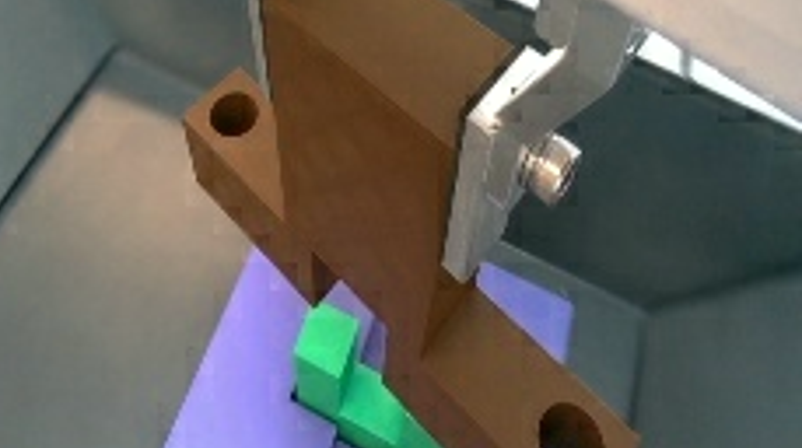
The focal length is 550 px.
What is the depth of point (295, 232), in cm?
19.3
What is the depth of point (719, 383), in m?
0.383
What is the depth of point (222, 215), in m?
0.477
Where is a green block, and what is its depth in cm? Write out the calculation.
Location: (327, 341)
Opposite edges: (297, 352), (351, 368)
Apparent size = √((351 − 297)² + (368 − 352)²) = 56 px
Physical size ≈ 3.2 cm
Depth = focal length × physical size / apparent size = 550 × 3.2 / 56 = 31.4 cm
